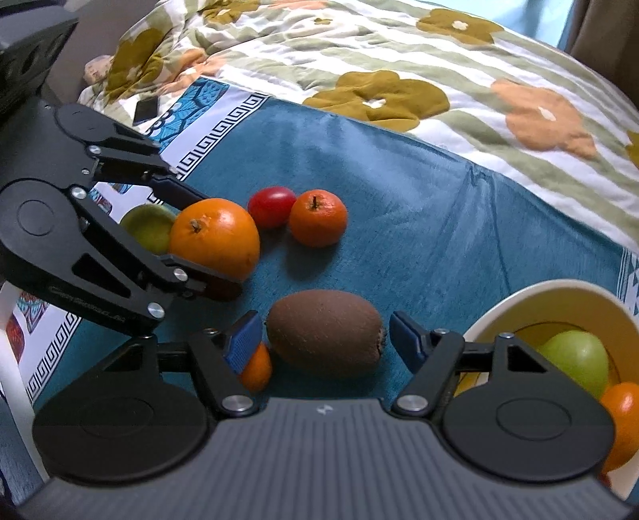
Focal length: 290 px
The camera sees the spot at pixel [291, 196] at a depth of 208 millimeters.
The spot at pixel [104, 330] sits 195 millimeters from the camera.
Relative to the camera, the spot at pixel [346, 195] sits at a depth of 225 millimeters.
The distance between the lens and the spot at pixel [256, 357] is 138 millimeters.
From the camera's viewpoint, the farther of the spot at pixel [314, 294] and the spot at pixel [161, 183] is the spot at pixel [161, 183].
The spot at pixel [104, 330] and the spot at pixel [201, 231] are 145 millimeters apart.
